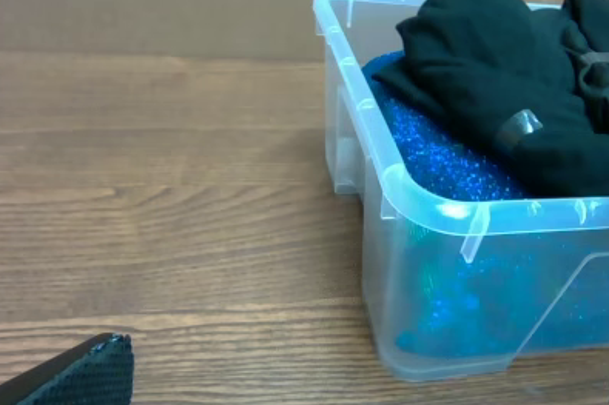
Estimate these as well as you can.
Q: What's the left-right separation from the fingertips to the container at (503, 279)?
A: 0.058 meters right
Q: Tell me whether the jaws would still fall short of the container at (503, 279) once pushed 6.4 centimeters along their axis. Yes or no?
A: yes
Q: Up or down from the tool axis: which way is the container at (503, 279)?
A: down
